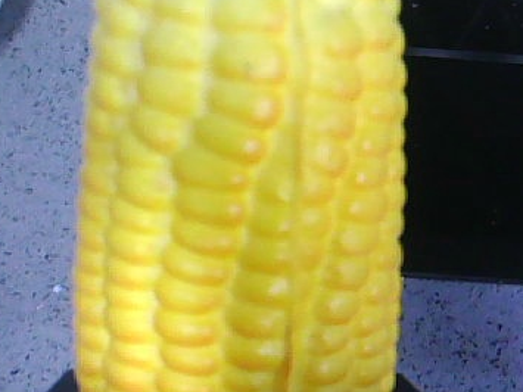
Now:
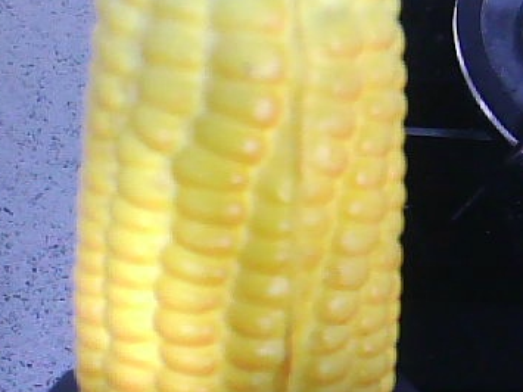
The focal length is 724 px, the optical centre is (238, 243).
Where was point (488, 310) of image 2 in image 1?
[485, 91]
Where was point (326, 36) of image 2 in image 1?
moved
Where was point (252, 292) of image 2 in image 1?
moved
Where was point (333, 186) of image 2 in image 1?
moved
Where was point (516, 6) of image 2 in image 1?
out of view
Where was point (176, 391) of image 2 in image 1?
moved
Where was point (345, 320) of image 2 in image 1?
moved
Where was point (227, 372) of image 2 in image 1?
moved
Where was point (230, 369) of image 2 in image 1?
moved
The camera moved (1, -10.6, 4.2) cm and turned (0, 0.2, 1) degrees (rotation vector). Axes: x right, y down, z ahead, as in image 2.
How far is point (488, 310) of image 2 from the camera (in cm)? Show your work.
In image 1: (485, 91)
Lens distortion: small
Without the rotation = (485, 91) rotated by (0, -0.2, -1) degrees = (479, 87)
Shift in y = 87 − 310 = -223 px
Pixels from centre = 87 − 243 = -156 px
Depth = (focal length × move down − pixels from centre × move ahead) ÷ shift = (724 × (-10.6) − (-156) × 4.2) ÷ (-223) = (-7674.4 − (-655.2)) ÷ (-223) = -7019.2 ÷ (-223) = 31.5 cm
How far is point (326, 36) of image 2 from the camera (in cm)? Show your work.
In image 1: it moved, so can't triangulate
Depth by eye ≈ 8.3 cm
